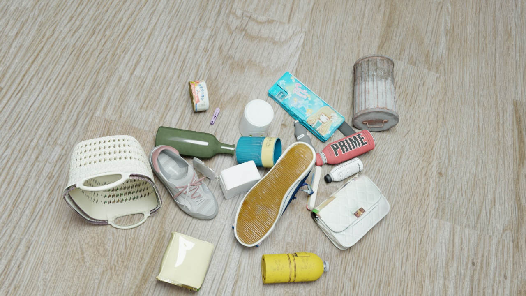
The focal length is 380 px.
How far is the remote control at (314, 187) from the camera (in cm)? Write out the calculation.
Opposite edges: (319, 166), (308, 210)
Real size across the view ≈ 12.5 cm
Size in the image = √((319 - 308)² + (210 - 166)²) = 45 px
Distance = focal length × real size / size in the image = 380 × 12.5 / 45 = 105.6 cm
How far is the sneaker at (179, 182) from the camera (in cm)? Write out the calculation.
Opposite edges: (158, 145), (210, 219)
Real size across the view ≈ 22.4 cm
Size in the image = √((210 - 158)² + (219 - 145)²) = 90 px
Distance = focal length × real size / size in the image = 380 × 22.4 / 90 = 94.6 cm
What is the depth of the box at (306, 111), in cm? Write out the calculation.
Opposite edges: (276, 82), (335, 130)
Real size across the view ≈ 22.7 cm
Size in the image = √((335 - 276)² + (130 - 82)²) = 76 px
Distance = focal length × real size / size in the image = 380 × 22.7 / 76 = 113.5 cm
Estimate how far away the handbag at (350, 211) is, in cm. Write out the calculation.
Opposite edges: (324, 233), (379, 189)
Real size across the view ≈ 19.2 cm
Size in the image = √((379 - 324)² + (233 - 189)²) = 70 px
Distance = focal length × real size / size in the image = 380 × 19.2 / 70 = 104.2 cm
